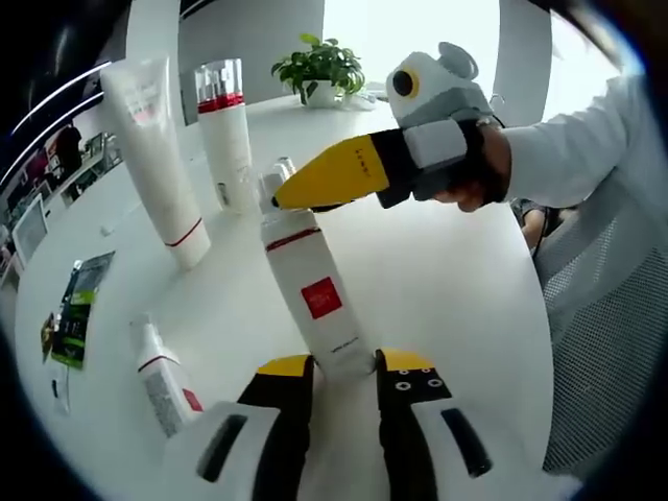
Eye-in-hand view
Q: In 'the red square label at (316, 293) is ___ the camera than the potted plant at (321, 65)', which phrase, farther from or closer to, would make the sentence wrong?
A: farther from
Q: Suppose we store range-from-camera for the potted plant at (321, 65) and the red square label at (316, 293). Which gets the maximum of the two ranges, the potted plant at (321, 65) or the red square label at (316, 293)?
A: the potted plant
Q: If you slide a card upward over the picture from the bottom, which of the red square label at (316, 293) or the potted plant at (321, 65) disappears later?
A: the potted plant
